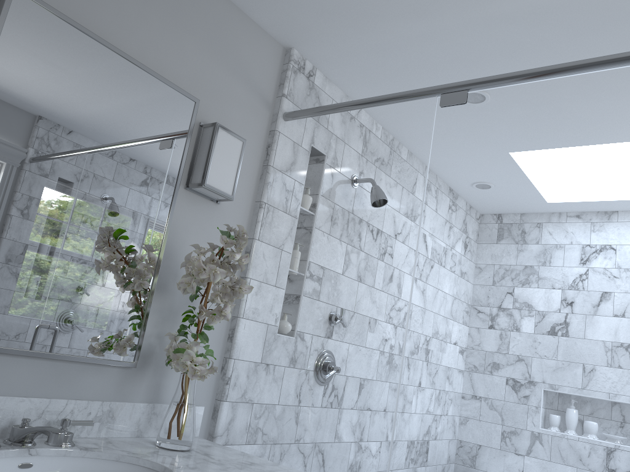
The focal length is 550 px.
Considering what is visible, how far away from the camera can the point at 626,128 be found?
5.46 meters

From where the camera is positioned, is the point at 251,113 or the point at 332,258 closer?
the point at 251,113

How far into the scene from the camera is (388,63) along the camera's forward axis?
7.97 feet

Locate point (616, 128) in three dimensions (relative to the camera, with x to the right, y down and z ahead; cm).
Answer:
(304, -109, 550)

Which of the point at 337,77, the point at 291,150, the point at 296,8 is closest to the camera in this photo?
the point at 296,8

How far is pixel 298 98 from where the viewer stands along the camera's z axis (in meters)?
2.46

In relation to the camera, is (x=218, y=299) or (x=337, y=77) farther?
(x=337, y=77)

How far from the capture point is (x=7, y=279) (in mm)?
1478

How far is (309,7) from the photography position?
2138 millimetres

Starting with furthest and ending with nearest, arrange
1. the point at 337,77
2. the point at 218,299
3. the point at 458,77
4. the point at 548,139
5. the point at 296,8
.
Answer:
the point at 548,139 > the point at 337,77 > the point at 458,77 > the point at 296,8 > the point at 218,299

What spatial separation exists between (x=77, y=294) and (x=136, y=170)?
1.45 feet

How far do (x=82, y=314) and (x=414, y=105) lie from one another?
5397 millimetres

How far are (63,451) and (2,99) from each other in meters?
0.97

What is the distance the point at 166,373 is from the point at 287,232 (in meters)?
3.92

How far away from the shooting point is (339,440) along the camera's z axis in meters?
4.60

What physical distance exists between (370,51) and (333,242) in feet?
11.5

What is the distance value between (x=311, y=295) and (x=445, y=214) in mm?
2100

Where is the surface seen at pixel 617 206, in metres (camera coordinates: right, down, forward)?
(3.33, -0.32, 6.01)

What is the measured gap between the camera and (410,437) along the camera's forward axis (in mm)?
4970

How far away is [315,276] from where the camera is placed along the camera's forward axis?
551 cm

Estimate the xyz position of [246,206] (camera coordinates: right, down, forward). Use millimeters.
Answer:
(-283, -123, 2250)

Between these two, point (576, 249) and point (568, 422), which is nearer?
point (568, 422)

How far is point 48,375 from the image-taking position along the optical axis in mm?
1594
